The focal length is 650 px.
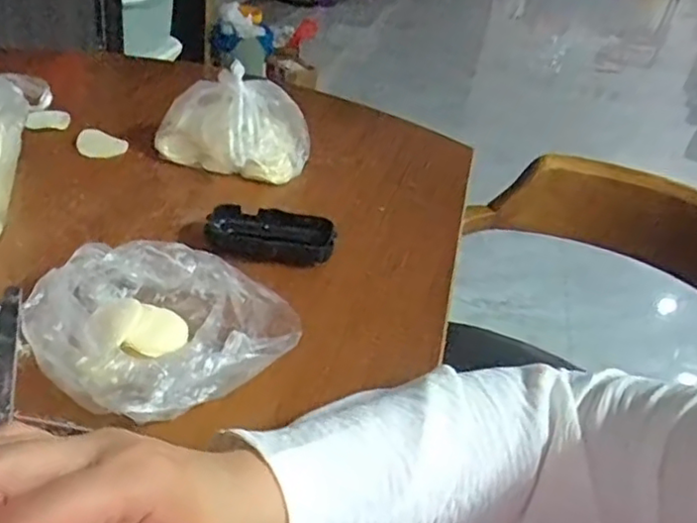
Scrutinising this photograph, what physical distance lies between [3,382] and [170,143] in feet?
1.29

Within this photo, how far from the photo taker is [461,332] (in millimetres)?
1133

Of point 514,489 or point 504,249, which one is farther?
point 504,249

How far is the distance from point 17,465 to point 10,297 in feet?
0.56

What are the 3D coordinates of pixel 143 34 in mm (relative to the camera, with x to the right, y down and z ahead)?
(-577, -638, 1731)

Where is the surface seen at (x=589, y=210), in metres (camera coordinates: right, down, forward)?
(0.362, -0.079, 1.031)

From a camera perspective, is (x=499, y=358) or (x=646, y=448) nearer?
(x=646, y=448)

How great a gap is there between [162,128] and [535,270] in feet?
5.40

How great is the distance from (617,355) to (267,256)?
1.87m

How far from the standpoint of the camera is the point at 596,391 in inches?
16.30

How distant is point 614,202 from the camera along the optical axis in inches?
40.20

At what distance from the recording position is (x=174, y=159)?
684mm

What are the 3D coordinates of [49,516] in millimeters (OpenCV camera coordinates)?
(-96, 82, 201)

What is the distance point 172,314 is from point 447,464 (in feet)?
0.71

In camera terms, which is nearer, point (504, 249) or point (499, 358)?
point (499, 358)

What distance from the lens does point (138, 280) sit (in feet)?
1.57

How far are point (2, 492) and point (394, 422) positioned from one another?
200 millimetres

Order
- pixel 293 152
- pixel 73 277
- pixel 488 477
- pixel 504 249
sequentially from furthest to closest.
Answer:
pixel 504 249, pixel 293 152, pixel 73 277, pixel 488 477

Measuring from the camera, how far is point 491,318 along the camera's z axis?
2102mm

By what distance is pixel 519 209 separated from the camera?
1052 millimetres

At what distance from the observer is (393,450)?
1.105 ft

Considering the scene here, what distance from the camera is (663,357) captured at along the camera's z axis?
7.108 ft

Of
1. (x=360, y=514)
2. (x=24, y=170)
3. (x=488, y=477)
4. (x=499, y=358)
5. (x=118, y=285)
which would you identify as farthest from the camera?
(x=499, y=358)
